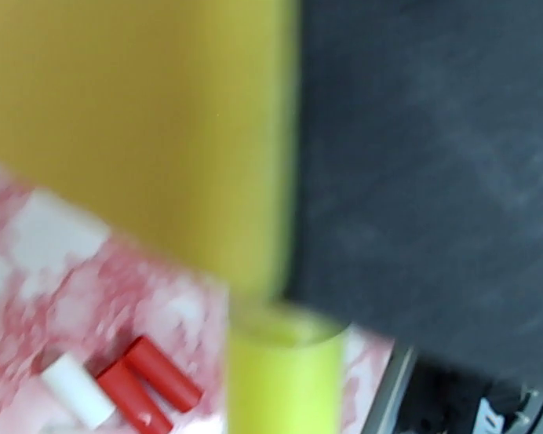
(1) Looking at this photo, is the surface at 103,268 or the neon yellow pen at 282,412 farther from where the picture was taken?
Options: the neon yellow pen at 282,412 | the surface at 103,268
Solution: the surface at 103,268
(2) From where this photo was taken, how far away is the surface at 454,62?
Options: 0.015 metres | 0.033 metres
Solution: 0.033 metres
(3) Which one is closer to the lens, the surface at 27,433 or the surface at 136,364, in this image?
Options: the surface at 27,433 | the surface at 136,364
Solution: the surface at 27,433
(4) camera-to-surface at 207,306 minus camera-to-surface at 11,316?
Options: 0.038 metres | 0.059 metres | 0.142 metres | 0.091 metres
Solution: 0.059 metres
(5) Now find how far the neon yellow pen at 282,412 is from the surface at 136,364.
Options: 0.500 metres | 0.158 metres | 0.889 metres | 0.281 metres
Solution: 0.158 metres
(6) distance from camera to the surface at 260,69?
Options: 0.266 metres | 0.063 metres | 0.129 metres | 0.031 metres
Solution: 0.031 metres
